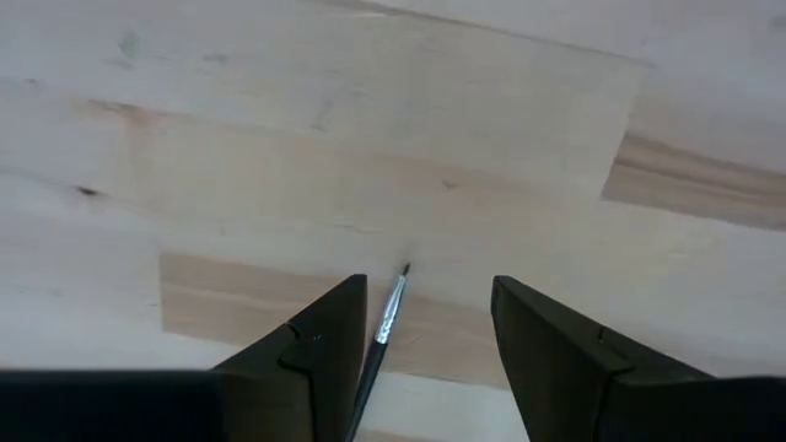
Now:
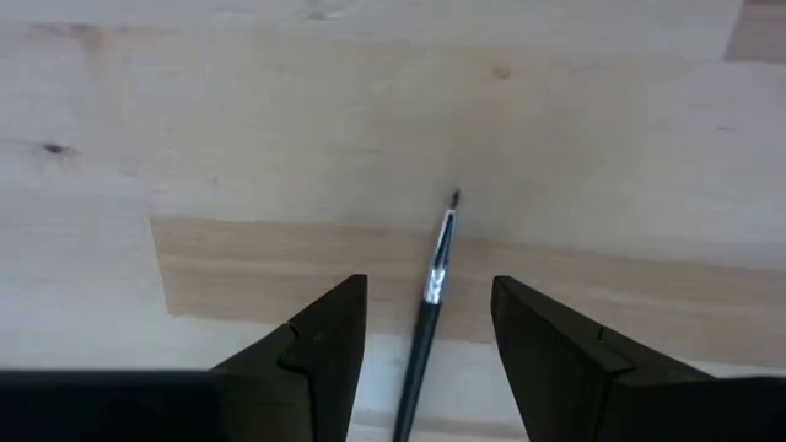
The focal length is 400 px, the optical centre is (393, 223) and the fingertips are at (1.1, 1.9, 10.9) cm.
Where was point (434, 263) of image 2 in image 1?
[385, 312]
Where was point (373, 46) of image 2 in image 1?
[357, 153]
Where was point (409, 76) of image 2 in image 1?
[381, 178]
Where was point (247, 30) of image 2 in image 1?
[263, 128]
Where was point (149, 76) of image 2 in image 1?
[177, 150]
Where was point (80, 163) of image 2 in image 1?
[106, 206]
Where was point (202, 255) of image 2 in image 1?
[199, 286]
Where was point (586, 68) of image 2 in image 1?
[510, 190]
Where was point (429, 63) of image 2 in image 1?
[397, 171]
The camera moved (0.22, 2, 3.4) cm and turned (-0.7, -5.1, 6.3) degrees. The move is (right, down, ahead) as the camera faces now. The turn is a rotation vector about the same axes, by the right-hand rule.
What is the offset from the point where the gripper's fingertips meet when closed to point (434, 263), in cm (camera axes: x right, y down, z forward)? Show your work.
Same point in image 1: (385, 312)
Lens distortion: small
With the camera's turn undone = (385, 312) rotated by (0.7, 5.1, -6.3) degrees = (430, 306)
Disparity in y = 306 - 263 = 43 px
Pixels from centre = 306 - 223 = 83 px
Depth = (focal length * move down - pixels from centre * move ahead) / disparity = (400 * 2 - 83 * 3.4) / 43 = (800 - 282.2) / 43 = 517.8 / 43 = 12.0 cm
Right of the camera = (x - centre x) * depth / focal length = (434 - 393) * 12.0 / 400 = 1.2 cm
Down from the camera = (y - centre y) * depth / focal length = (263 - 223) * 12.0 / 400 = 1.2 cm
Offset = (right, down, depth) - fingertips = (1.2, 1.2, 12.0) - (1.1, 1.9, 10.9) = (0.1, -0.7, 1.1) cm
Would closing now pinch that exact spot? maybe
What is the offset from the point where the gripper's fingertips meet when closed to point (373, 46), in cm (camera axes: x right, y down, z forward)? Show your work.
Same point in image 1: (357, 153)
Lens distortion: small
With the camera's turn undone = (357, 153) rotated by (0.7, 5.1, -6.3) degrees = (385, 151)
Disparity in y = 151 - 46 = 105 px
Pixels from centre = 151 - 223 = -72 px
Depth = (focal length * move down - pixels from centre * move ahead) / disparity = (400 * 2 - (-72) * 3.4) / 105 = (800 - (-244.8)) / 105 = 1044.8 / 105 = 10.0 cm
Right of the camera = (x - centre x) * depth / focal length = (373 - 393) * 10.0 / 400 = -0.5 cm
Down from the camera = (y - centre y) * depth / focal length = (46 - 223) * 10.0 / 400 = -4.4 cm
Offset = (right, down, depth) - fingertips = (-0.5, -4.4, 10.0) - (1.1, 1.9, 10.9) = (-1.6, -6.3, -0.9) cm
Would closing now pinch that exact spot? no
